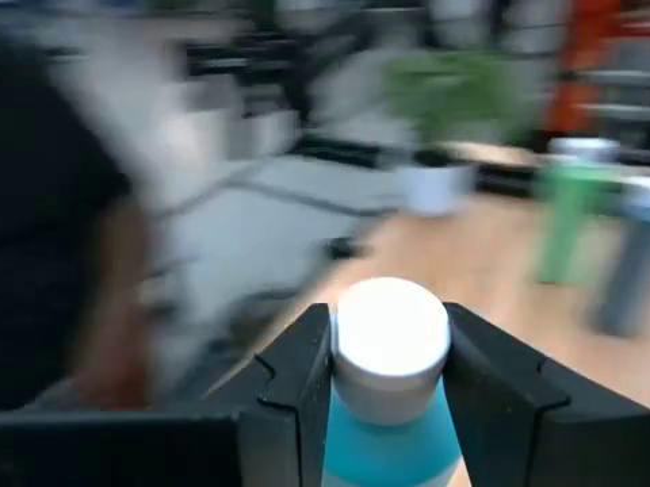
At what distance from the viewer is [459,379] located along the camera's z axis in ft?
0.288

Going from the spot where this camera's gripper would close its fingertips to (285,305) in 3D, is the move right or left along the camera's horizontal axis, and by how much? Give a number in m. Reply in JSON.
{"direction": "left", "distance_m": 0.061}

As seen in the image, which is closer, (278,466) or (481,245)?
(278,466)

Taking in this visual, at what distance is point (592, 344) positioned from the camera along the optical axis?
1.377ft

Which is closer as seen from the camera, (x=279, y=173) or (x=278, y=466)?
(x=278, y=466)

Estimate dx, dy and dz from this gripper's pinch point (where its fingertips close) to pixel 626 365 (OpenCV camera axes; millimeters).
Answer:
(267, 96, 286)

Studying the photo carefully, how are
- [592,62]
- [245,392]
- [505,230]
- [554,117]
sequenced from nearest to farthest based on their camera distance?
[245,392] < [505,230] < [592,62] < [554,117]

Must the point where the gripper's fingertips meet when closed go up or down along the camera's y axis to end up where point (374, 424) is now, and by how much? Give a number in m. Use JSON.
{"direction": "down", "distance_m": 0.022}

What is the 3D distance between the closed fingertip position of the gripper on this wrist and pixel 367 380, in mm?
23

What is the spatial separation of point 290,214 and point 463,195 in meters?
1.820

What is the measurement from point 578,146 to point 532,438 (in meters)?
0.442

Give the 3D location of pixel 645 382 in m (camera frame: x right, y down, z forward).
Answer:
(0.287, 0.124, 0.378)

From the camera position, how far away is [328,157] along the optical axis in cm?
85.3

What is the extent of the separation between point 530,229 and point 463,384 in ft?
1.888

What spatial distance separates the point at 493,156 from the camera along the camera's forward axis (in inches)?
30.10

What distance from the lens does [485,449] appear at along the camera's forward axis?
0.077 m

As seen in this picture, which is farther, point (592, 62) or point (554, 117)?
point (554, 117)

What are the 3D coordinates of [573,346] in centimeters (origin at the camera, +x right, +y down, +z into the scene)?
(24.5, 10.2, 41.9)

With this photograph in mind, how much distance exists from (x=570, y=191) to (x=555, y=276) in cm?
10.9

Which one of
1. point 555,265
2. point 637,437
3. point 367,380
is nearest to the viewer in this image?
point 637,437

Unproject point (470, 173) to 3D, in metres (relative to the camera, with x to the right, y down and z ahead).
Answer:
(0.242, -0.116, 0.718)

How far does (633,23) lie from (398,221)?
2.282 m

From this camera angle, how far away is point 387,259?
571 millimetres

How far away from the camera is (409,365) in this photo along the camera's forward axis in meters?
0.086

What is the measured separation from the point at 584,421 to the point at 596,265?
55.2 centimetres

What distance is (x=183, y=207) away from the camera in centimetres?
259.2

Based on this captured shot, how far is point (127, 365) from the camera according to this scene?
57.6cm
